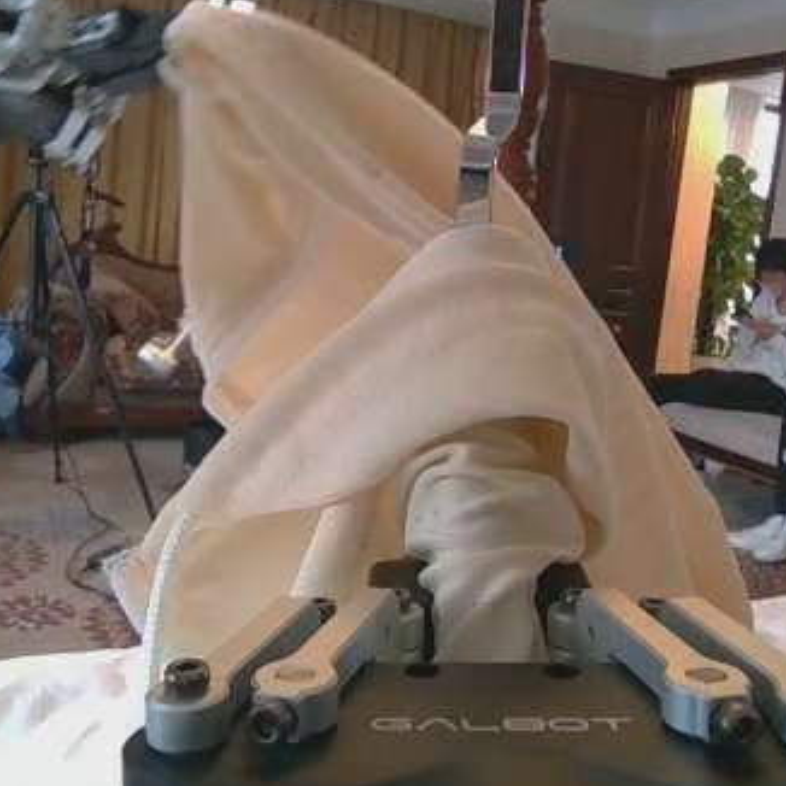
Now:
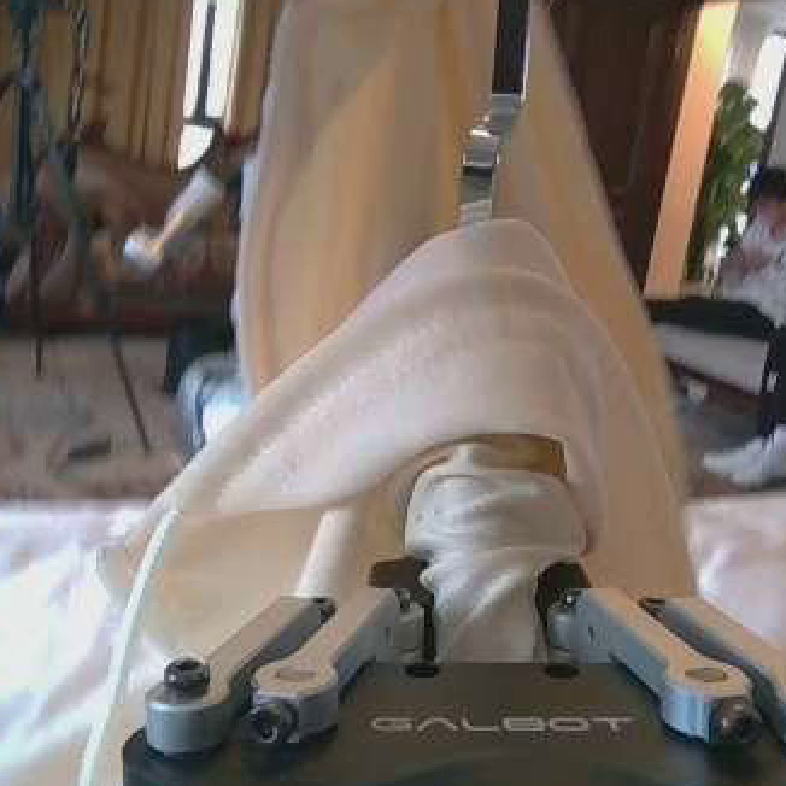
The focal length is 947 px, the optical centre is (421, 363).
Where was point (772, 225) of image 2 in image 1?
[778, 296]
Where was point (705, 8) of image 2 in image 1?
[697, 87]
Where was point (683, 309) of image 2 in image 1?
[695, 382]
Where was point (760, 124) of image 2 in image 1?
[760, 195]
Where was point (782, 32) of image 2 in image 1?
[774, 107]
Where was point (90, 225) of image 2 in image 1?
[105, 330]
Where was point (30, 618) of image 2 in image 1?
[48, 777]
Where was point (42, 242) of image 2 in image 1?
[58, 350]
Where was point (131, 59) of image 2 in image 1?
[142, 165]
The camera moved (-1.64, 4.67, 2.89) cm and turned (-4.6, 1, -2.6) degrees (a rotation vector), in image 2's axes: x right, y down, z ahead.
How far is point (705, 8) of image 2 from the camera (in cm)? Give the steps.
In image 1: (697, 87)
Lens distortion: small
Corrected for the turn = (697, 87) rotated by (4.6, -1, 2.6) degrees = (700, 17)
Parallax in y = 17 - 8 = 9 px, too small to triangulate
Depth ≈ 503.7 cm
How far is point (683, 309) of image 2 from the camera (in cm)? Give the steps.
In image 1: (695, 382)
Lens distortion: small
Corrected for the turn = (695, 382) rotated by (4.6, -1, 2.6) degrees = (678, 318)
Parallax in y = 318 - 309 = 9 px, too small to triangulate
Depth ≈ 412.3 cm
